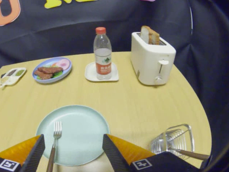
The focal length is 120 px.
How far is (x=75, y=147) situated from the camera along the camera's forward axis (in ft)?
0.819

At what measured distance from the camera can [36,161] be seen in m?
0.074

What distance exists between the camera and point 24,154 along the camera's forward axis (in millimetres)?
63

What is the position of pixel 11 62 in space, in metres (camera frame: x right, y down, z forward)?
(-0.791, -0.225, 0.635)

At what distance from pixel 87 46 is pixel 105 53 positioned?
395 mm

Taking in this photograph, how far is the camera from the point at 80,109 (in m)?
0.335

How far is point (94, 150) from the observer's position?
0.811ft

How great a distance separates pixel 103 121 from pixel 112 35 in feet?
1.995

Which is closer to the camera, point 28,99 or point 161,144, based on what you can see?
point 161,144

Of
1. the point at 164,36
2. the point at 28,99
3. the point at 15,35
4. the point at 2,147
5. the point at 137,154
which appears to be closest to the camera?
the point at 137,154

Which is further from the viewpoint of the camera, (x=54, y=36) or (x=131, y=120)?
(x=54, y=36)

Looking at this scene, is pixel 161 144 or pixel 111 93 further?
pixel 111 93

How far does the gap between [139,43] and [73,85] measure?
0.318m

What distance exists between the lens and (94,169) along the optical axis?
208mm

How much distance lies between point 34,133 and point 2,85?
1.369 feet

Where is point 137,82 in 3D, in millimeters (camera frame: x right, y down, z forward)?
(97, -18, 473)

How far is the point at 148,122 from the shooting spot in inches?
13.01

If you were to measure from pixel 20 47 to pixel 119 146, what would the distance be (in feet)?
2.935

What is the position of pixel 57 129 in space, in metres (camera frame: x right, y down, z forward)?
(-0.154, 0.144, 0.283)

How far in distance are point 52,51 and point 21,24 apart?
32.7cm

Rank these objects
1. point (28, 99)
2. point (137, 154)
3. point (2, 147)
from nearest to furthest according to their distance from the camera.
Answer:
point (137, 154) → point (2, 147) → point (28, 99)

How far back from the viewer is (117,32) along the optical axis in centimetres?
67.0

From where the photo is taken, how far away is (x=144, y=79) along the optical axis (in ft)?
1.443
